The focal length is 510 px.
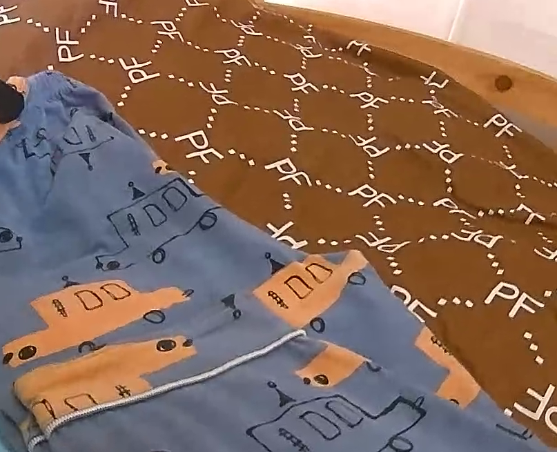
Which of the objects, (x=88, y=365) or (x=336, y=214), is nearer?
(x=88, y=365)

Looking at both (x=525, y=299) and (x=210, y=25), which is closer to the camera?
(x=525, y=299)

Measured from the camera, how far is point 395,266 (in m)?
0.321

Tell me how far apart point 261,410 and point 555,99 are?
1.613 ft

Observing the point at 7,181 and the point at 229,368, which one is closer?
the point at 229,368

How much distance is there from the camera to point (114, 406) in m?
0.176

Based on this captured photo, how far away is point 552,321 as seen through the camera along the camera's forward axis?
273 millimetres

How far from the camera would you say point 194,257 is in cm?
29.8

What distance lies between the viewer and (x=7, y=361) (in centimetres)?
19.0

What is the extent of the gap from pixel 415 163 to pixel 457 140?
0.215ft

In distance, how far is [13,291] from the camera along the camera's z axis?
0.765 ft

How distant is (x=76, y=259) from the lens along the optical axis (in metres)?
0.277

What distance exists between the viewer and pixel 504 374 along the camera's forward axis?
0.247 m

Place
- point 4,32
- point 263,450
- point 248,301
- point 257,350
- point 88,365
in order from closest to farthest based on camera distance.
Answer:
1. point 263,450
2. point 88,365
3. point 257,350
4. point 248,301
5. point 4,32

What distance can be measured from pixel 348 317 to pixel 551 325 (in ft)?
0.406

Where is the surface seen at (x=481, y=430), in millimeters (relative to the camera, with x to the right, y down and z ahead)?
(90, 90, 203)

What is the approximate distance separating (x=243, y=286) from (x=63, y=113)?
0.190m

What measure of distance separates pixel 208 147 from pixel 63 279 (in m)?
0.176

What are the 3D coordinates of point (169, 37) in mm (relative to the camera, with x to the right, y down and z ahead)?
(-107, -184, 468)

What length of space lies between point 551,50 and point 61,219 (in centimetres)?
57.1

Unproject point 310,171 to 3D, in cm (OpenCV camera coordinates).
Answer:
(2.5, -4.5, 42.2)

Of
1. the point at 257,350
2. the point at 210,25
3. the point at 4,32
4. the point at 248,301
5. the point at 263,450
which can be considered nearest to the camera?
the point at 263,450

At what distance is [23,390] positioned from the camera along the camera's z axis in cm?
17.0
